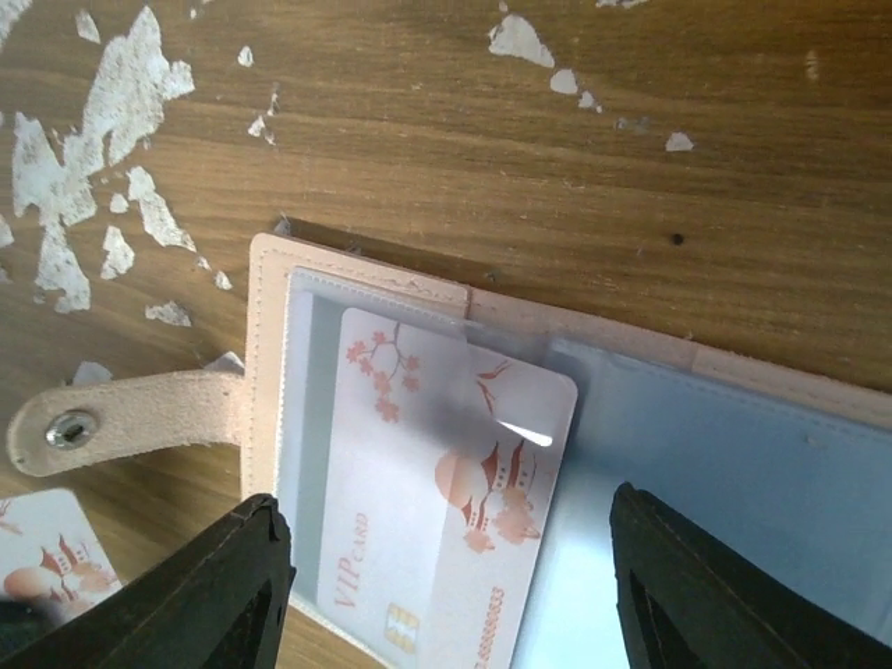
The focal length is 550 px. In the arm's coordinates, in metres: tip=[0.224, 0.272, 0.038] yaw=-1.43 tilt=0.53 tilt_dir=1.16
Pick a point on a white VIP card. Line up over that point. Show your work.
White VIP card: at (57, 570)
Spot straight below the gripper: (496, 475)
Offset right in the picture ≈ -0.105 m
Offset up in the picture ≈ -0.033 m
Picture right, in the arm's axes = (cos(yaw), sin(yaw)) = (cos(-1.43), sin(-1.43)) = (0.140, -0.990)
Picture up, in the arm's axes = (-sin(yaw), cos(yaw)) = (0.990, 0.140)
Move = offset right × picture right + offset up × picture up = -0.105 × (0.140, -0.990) + (-0.033) × (0.990, 0.140) = (-0.047, 0.099) m
Goal = tip + move = (0.224, 0.272) + (-0.047, 0.099) = (0.177, 0.371) m
Distance to move = √((-0.047)² + 0.099²) = 0.110 m
Lined up before moving (within 0.02 m)? 0.110 ≥ 0.02, so no
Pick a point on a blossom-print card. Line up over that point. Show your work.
Blossom-print card: at (441, 484)
Spot straight below the gripper: (496, 475)
Offset right in the picture ≈ -0.013 m
Offset up in the picture ≈ -0.004 m
Picture right, in the arm's axes = (cos(yaw), sin(yaw)) = (cos(-1.43), sin(-1.43)) = (0.140, -0.990)
Picture up, in the arm's axes = (-sin(yaw), cos(yaw)) = (0.990, 0.140)
Move = offset right × picture right + offset up × picture up = -0.013 × (0.140, -0.990) + (-0.004) × (0.990, 0.140) = (-0.006, 0.012) m
Goal = tip + move = (0.224, 0.272) + (-0.006, 0.012) = (0.218, 0.284) m
Distance to move = √((-0.006)² + 0.012²) = 0.013 m
Lined up before moving (within 0.02 m)? 0.013 < 0.02, so yes
